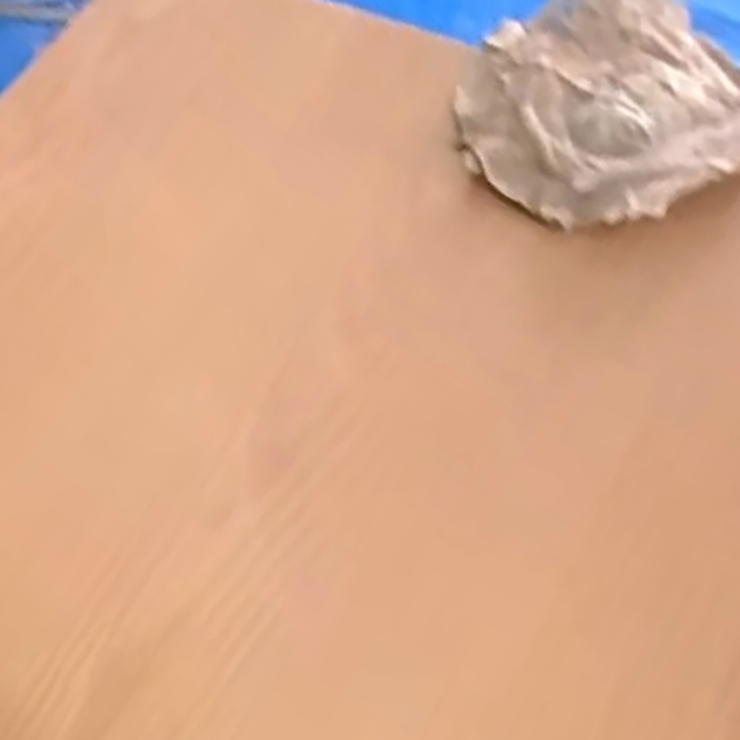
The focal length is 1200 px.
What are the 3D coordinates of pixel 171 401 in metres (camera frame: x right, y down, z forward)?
(-0.101, 0.016, 0.624)

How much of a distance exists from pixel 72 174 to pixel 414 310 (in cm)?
22.2

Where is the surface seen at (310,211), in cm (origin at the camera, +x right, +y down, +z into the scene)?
(-3.3, -8.9, 68.2)

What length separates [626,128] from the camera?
25.93 inches

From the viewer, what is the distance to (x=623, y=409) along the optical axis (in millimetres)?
599

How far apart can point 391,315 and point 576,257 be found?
0.103 m

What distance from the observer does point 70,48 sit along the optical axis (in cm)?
73.8

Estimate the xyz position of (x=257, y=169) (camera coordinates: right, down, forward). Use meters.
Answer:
(-0.064, -0.116, 0.705)

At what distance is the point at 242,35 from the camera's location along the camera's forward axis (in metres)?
0.757

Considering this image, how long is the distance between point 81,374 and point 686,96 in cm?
37.1

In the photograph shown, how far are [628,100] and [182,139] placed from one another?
26.0 centimetres

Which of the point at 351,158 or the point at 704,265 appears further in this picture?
the point at 351,158

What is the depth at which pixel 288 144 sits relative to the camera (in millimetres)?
712

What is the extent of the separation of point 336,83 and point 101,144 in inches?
5.61

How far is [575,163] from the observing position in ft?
2.135

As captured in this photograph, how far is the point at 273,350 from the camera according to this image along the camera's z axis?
0.634 meters

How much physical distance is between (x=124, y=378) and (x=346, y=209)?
15.4cm

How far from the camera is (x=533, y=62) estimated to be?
689 millimetres

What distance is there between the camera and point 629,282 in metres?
0.620
